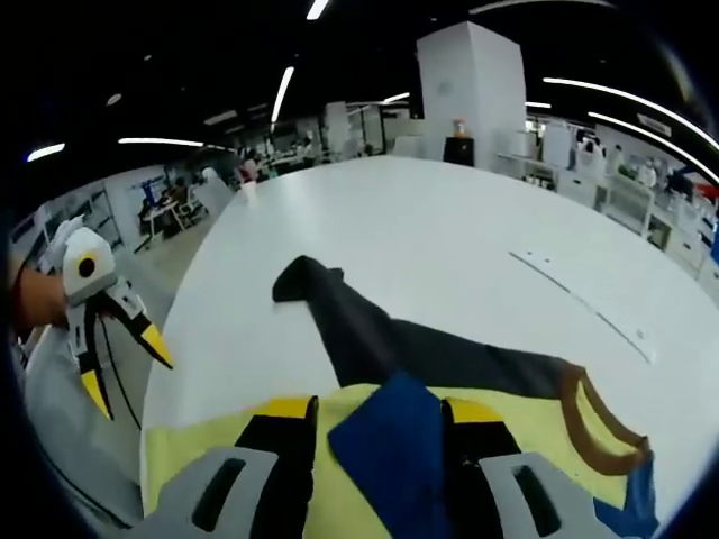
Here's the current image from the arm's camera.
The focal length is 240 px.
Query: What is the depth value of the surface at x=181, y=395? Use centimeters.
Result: Roughly 18.2 cm
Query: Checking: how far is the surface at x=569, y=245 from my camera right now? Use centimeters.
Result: Roughly 33.9 cm
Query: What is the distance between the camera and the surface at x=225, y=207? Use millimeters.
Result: Roughly 1070 mm
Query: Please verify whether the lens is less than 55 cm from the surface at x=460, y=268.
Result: Yes
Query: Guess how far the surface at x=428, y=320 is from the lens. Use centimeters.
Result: Roughly 24.6 cm
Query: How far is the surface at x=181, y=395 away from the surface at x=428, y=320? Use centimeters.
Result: Roughly 29.3 cm
